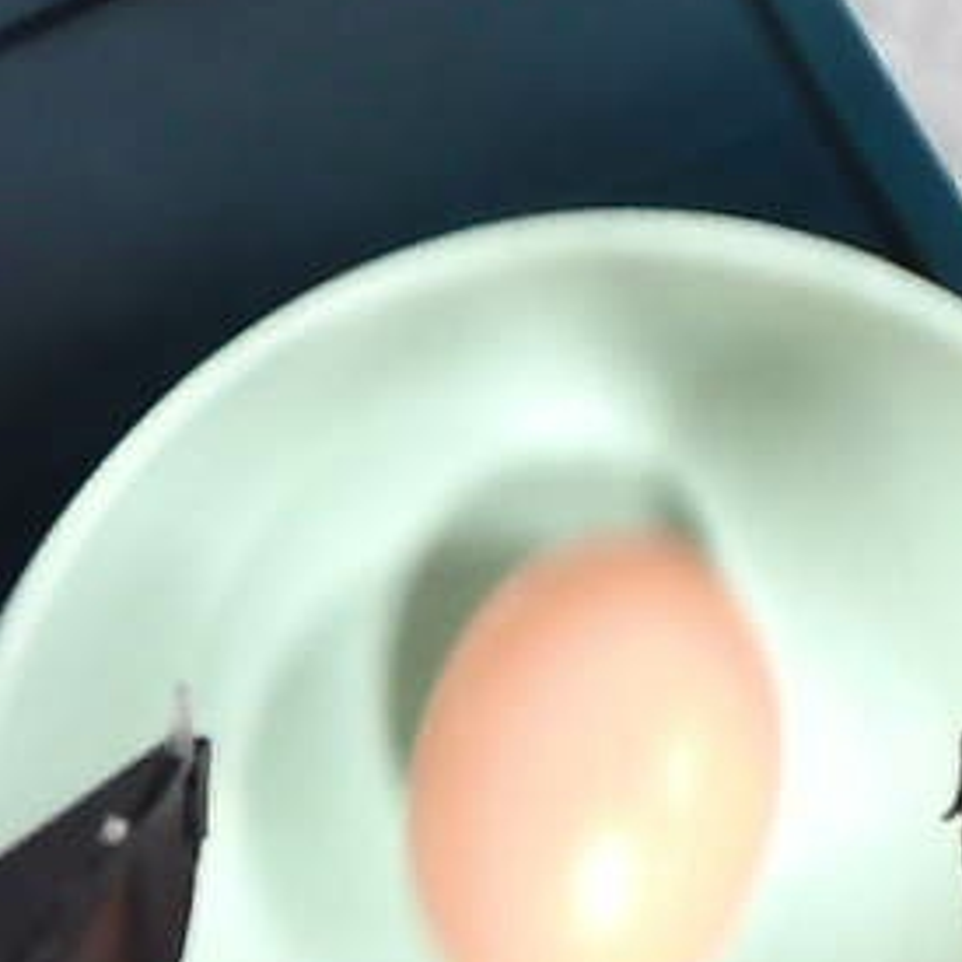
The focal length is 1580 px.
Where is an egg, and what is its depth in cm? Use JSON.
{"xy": [599, 739], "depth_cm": 18.9}
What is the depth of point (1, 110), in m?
0.22
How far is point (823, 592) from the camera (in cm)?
21.2
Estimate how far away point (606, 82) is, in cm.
23.2
